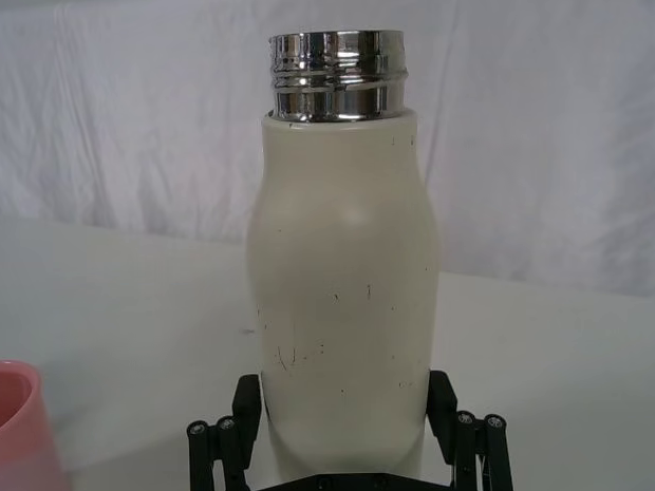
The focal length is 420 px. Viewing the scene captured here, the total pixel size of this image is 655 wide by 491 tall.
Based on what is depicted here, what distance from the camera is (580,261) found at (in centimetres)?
46.3

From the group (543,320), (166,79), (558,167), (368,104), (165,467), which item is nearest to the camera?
(368,104)

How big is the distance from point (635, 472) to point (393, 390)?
193 millimetres

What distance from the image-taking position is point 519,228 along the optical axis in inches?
18.58

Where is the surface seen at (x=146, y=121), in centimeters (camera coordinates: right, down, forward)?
(-25.8, -17.6, 59.2)

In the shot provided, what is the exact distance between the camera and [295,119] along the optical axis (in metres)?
0.117

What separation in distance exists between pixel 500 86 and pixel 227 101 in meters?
0.325

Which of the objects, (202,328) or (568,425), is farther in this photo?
(202,328)

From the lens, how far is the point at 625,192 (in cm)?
42.2

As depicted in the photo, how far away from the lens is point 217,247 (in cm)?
54.7

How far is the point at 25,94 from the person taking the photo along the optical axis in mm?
651

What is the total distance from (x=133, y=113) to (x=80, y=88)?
96mm

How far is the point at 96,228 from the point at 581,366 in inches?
25.20

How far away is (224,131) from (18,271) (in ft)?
1.013

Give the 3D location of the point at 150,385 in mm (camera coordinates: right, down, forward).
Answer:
(-135, 107, 314)

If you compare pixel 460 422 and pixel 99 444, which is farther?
pixel 99 444

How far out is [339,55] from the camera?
0.109 metres

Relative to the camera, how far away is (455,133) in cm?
45.6

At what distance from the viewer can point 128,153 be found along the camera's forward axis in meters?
0.625

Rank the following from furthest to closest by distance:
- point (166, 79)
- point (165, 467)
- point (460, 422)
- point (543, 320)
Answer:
point (166, 79), point (543, 320), point (165, 467), point (460, 422)

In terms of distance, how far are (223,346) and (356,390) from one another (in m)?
0.240

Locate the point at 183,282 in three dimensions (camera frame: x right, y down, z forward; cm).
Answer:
(-16.1, 4.1, 46.2)

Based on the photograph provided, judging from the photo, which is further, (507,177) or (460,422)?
(507,177)
